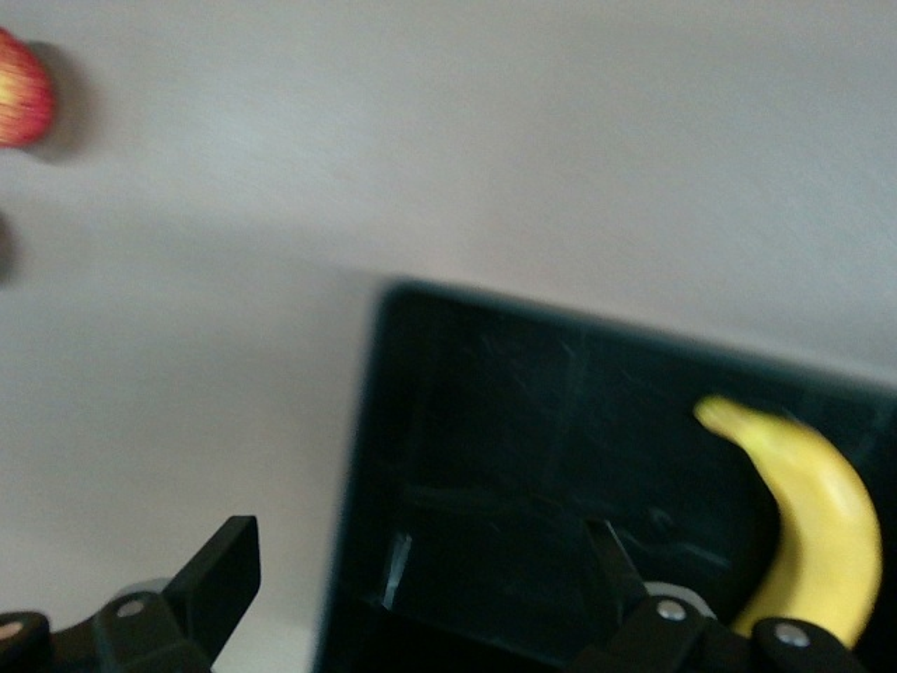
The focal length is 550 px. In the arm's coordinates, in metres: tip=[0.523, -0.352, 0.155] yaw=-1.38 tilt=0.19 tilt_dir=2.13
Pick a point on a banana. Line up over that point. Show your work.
Banana: pixel (816, 533)
Spot straight below the gripper: (483, 406)
Error right in the image ~ 0.167 m
Error up in the image ~ -0.049 m
Image right, in the arm's axes = (cos(yaw), sin(yaw)) = (cos(-1.38), sin(-1.38)) = (0.190, -0.982)
Image up, in the arm's axes = (-sin(yaw), cos(yaw)) = (0.982, 0.190)
Move = error right * image right + error up * image up = 0.167 * (0.190, -0.982) + (-0.049) * (0.982, 0.190) = (-0.016, -0.173) m
New position = tip + move = (0.523, -0.352) + (-0.016, -0.173) = (0.507, -0.525) m
Length of the move = sqrt((-0.016)**2 + (-0.173)**2) = 0.174 m
Lined up before moving (within 0.02 m)? 0.174 >= 0.02, so no
